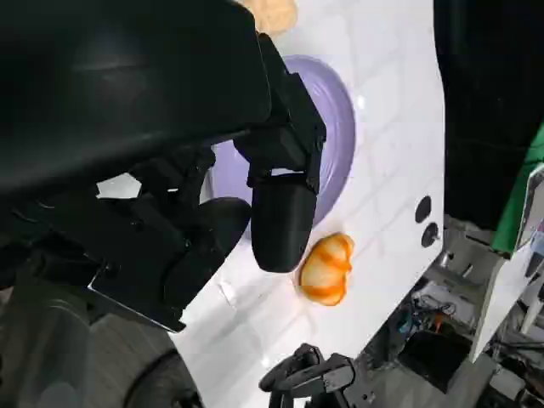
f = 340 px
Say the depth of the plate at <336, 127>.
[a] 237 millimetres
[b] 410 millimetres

[b] 410 millimetres

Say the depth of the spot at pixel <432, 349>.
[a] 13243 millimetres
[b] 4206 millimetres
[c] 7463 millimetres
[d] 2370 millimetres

[d] 2370 millimetres

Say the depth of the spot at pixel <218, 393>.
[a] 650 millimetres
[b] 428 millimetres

[b] 428 millimetres

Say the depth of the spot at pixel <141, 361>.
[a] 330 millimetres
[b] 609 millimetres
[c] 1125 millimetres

[c] 1125 millimetres

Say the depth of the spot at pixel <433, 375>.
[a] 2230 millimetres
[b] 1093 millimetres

[a] 2230 millimetres

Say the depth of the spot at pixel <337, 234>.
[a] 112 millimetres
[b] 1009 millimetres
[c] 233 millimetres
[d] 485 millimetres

[d] 485 millimetres

